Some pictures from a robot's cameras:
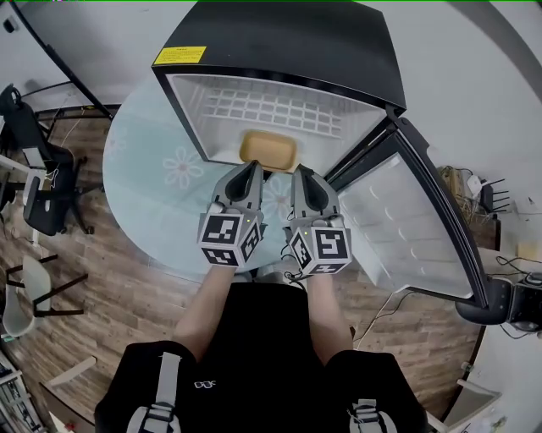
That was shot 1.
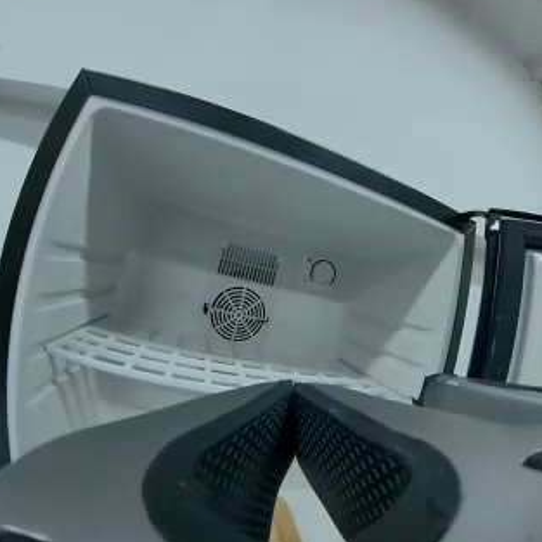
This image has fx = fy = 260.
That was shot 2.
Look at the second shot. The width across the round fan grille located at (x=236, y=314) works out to 8.4 cm.
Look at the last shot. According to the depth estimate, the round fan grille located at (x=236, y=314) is 37.0 cm from the camera.
